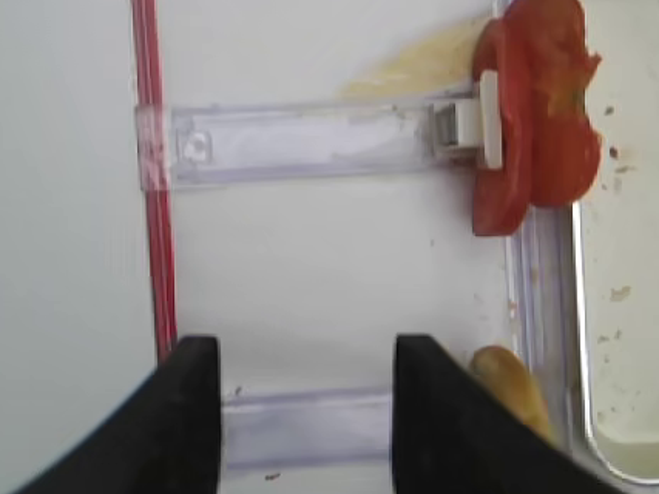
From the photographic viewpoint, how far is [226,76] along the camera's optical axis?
1.113 ft

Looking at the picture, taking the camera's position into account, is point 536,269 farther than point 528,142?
Yes

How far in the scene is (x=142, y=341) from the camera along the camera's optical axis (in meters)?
0.348

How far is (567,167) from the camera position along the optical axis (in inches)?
11.78

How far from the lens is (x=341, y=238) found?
349mm

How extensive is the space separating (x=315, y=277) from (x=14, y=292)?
0.138 metres

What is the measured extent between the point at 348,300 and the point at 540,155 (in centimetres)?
10.8

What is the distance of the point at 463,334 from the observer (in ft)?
1.169

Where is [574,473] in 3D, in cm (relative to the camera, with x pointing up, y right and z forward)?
(-2.3, 2.5, 8.0)

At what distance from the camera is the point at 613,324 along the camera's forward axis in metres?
0.358

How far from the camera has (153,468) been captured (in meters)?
0.079

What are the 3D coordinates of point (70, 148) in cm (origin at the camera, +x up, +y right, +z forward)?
(4.4, -11.8, 33.8)

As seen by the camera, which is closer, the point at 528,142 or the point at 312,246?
the point at 528,142

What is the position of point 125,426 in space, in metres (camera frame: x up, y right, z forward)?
(-0.021, -0.024, 0.088)

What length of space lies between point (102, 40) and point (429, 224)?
17.1 cm

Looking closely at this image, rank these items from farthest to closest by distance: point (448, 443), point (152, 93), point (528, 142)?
point (152, 93)
point (528, 142)
point (448, 443)

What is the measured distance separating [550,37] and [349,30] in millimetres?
89

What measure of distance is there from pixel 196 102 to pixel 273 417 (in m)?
0.150

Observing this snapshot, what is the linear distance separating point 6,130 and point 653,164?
294mm

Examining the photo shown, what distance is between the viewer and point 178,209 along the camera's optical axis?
343 millimetres

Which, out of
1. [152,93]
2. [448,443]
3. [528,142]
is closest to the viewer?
[448,443]

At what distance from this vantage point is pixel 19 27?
0.332 meters
